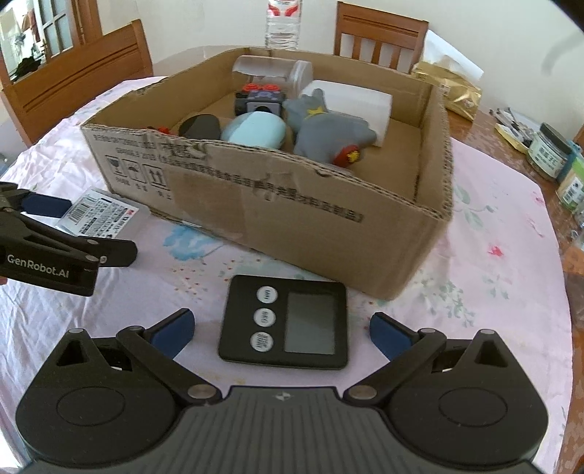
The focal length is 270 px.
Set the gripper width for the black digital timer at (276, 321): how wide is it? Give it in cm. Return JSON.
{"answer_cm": 6.8}
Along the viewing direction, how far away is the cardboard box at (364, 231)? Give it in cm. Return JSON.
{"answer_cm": 11.8}
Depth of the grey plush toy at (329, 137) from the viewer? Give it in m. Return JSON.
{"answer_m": 0.172}
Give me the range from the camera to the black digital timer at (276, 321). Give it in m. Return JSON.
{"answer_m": 0.144}
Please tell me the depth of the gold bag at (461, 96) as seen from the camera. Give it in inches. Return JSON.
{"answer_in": 12.9}
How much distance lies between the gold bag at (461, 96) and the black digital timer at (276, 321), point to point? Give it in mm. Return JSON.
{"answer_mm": 460}
